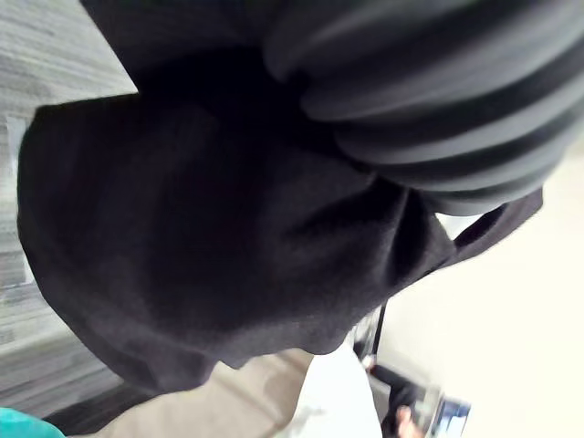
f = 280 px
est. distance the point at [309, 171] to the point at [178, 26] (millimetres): 47
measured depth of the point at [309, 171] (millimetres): 69
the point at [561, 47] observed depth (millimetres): 41
